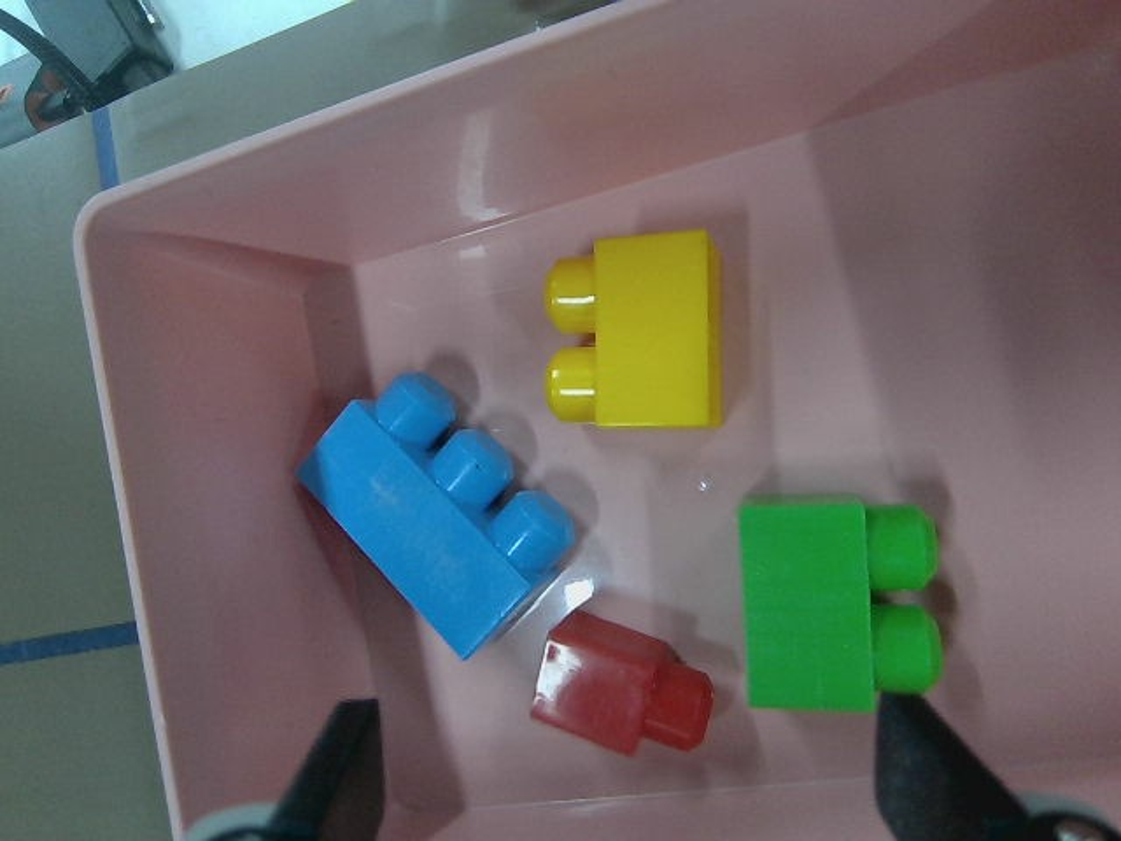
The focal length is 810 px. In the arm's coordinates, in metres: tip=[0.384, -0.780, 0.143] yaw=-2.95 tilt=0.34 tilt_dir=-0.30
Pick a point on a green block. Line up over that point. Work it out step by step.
Green block: at (827, 647)
Spot straight below the gripper: (715, 607)
Error right in the image ≈ 0.037 m
Error up in the image ≈ -0.006 m
Image right, in the arm's axes = (cos(yaw), sin(yaw)) = (cos(-2.95), sin(-2.95)) = (-0.982, -0.190)
Image up, in the arm's axes = (-sin(yaw), cos(yaw)) = (0.190, -0.982)
Move = error right × image right + error up × image up = 0.037 × (-0.982, -0.190) + (-0.006) × (0.190, -0.982) = (-0.037, -0.001) m
Target = tip + move = (0.384, -0.780) + (-0.037, -0.001) = (0.347, -0.781) m
Length of the move = √((-0.037)² + (-0.001)²) = 0.037 m
Lined up before moving (within 0.02 m)? 0.037 ≥ 0.02, so no
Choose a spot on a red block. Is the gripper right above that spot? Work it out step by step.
Red block: at (617, 687)
Spot straight below the gripper: (715, 607)
Error right in the image ≈ -0.030 m
Error up in the image ≈ -0.024 m
Image right, in the arm's axes = (cos(yaw), sin(yaw)) = (cos(-2.95), sin(-2.95)) = (-0.982, -0.190)
Image up, in the arm's axes = (-sin(yaw), cos(yaw)) = (0.190, -0.982)
Move = error right × image right + error up × image up = -0.030 × (-0.982, -0.190) + (-0.024) × (0.190, -0.982) = (0.025, 0.029) m
Target = tip + move = (0.384, -0.780) + (0.025, 0.029) = (0.409, -0.751) m
Length of the move = √(0.025² + 0.029²) = 0.038 m
Lined up (within 0.02 m)? 0.038 ≥ 0.02, so no
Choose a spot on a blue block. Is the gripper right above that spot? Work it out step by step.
Blue block: at (410, 500)
Spot straight below the gripper: (715, 607)
Error right in the image ≈ -0.100 m
Error up in the image ≈ 0.040 m
Image right, in the arm's axes = (cos(yaw), sin(yaw)) = (cos(-2.95), sin(-2.95)) = (-0.982, -0.190)
Image up, in the arm's axes = (-sin(yaw), cos(yaw)) = (0.190, -0.982)
Move = error right × image right + error up × image up = -0.100 × (-0.982, -0.190) + 0.040 × (0.190, -0.982) = (0.106, -0.020) m
Target = tip + move = (0.384, -0.780) + (0.106, -0.020) = (0.490, -0.800) m
Length of the move = √(0.106² + (-0.020)²) = 0.108 m
Lined up (within 0.02 m)? 0.108 ≥ 0.02, so no
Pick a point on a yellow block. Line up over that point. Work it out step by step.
Yellow block: at (643, 293)
Spot straight below the gripper: (715, 607)
Error right in the image ≈ -0.015 m
Error up in the image ≈ 0.106 m
Image right, in the arm's axes = (cos(yaw), sin(yaw)) = (cos(-2.95), sin(-2.95)) = (-0.982, -0.190)
Image up, in the arm's axes = (-sin(yaw), cos(yaw)) = (0.190, -0.982)
Move = error right × image right + error up × image up = -0.015 × (-0.982, -0.190) + 0.106 × (0.190, -0.982) = (0.035, -0.101) m
Target = tip + move = (0.384, -0.780) + (0.035, -0.101) = (0.419, -0.881) m
Length of the move = √(0.035² + (-0.101)²) = 0.107 m
Lined up before moving (within 0.02 m)? 0.107 ≥ 0.02, so no
